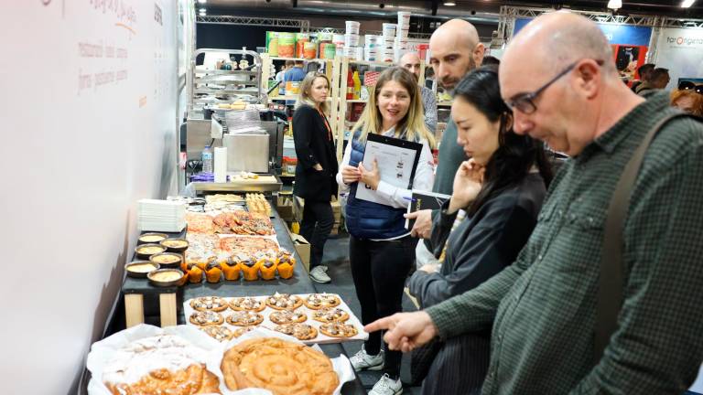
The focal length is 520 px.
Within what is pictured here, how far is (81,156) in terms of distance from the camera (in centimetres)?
179

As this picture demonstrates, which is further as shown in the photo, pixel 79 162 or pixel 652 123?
pixel 79 162

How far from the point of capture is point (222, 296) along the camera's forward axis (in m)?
2.51

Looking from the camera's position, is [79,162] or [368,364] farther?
[368,364]

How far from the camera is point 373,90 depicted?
10.2ft

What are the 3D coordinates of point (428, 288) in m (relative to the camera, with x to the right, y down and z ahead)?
(0.26, 0.30, 1.73)

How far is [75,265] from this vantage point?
1785 millimetres

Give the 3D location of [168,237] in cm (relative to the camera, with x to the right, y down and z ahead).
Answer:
(-95, 21, 270)

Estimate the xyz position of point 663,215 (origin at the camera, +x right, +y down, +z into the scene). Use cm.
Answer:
(59, 3, 98)

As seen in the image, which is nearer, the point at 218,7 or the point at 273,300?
the point at 273,300

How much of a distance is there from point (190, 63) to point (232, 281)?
4.02m

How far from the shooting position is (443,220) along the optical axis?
199cm

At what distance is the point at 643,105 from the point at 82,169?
1731mm

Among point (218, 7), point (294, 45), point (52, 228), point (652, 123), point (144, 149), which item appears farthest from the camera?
point (218, 7)

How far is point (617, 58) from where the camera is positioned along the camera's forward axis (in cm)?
1060

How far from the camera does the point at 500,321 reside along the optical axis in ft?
4.66

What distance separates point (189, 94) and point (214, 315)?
172 inches

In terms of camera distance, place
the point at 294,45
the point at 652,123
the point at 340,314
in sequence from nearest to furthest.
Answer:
the point at 652,123 < the point at 340,314 < the point at 294,45

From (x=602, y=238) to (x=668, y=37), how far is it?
12.0 meters

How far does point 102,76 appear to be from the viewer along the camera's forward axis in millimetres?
2062

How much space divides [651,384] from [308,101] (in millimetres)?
4584

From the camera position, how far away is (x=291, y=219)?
19.7 feet

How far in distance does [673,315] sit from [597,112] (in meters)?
0.45
